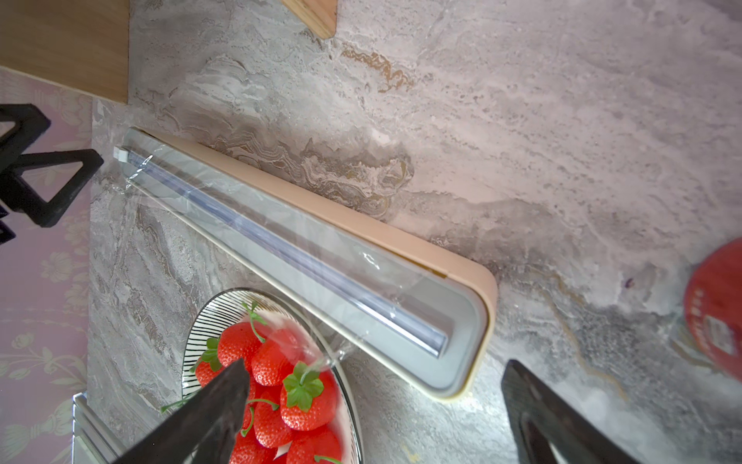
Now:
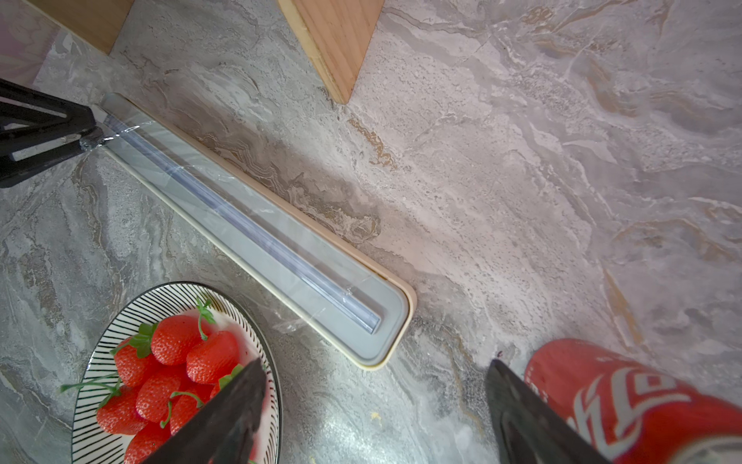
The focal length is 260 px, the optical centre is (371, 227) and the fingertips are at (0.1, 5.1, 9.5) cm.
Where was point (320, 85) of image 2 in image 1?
[301, 28]
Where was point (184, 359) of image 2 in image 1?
[250, 365]
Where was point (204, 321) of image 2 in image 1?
[258, 323]
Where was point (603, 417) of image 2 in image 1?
out of view
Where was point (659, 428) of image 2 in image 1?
out of view
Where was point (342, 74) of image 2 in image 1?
[319, 0]
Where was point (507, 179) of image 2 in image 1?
[582, 23]
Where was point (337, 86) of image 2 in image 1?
[318, 18]
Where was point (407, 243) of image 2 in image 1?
[452, 174]
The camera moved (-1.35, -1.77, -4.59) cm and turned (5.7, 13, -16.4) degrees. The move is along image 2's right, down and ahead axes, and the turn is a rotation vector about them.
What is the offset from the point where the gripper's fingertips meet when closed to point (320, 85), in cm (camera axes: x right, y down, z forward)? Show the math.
Match in image 1: (301, 28)
Lens distortion: small
With the camera's turn undone = (301, 28) rotated by (-5.7, -13, 16.4) degrees = (299, 36)
Disparity in y = 36 - 85 = -49 px
Pixels from centre = 36 - 227 = -191 px
Depth = (focal length · move down - pixels from centre · move ahead) / disparity = (260 · (-1.77) - (-191) · (-4.59)) / (-49) = (-460.2 - 876.69) / (-49) = -1336.89 / (-49) = 27.3 cm
Right of the camera ≈ -5.3 cm
Down from the camera ≈ -13.9 cm
Offset = (right, down, depth) - fingertips = (-5.3, -13.9, 27.3) - (0.1, 5.1, 9.5) = (-5.4, -19.0, 17.8) cm
Between the fingers? no
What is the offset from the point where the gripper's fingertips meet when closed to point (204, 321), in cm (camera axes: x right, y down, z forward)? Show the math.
Match in image 1: (258, 323)
Lens distortion: small
With the camera's turn undone = (258, 323) rotated by (-5.7, -13, 16.4) degrees = (140, 318)
Disparity in x = 140 - 204 = -64 px
Pixels from centre = 140 - 371 = -231 px
Depth = (focal length · move right - pixels from centre · move ahead) / disparity = (260 · (-1.35) - (-231) · (-4.59)) / (-64) = (-351 - 1060.29) / (-64) = -1411.29 / (-64) = 22.1 cm
Right of the camera ≈ -14.3 cm
Down from the camera ≈ 7.4 cm
Offset = (right, down, depth) - fingertips = (-14.3, 7.4, 22.1) - (0.1, 5.1, 9.5) = (-14.4, 2.3, 12.6) cm
Between the fingers? no
